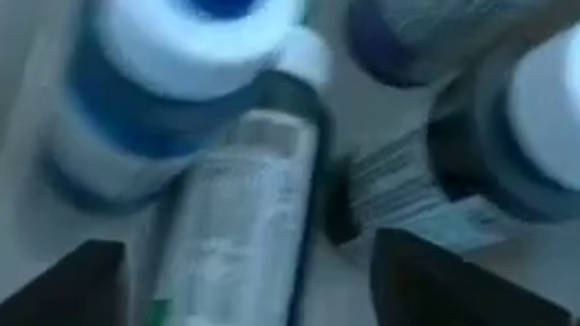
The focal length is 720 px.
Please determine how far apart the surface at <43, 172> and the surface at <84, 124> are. 52 mm
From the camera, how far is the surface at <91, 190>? 160 mm
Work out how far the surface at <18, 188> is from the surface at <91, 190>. 28 mm
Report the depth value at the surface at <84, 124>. 131 mm
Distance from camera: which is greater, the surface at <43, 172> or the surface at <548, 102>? the surface at <43, 172>
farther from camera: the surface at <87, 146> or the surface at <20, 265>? the surface at <20, 265>
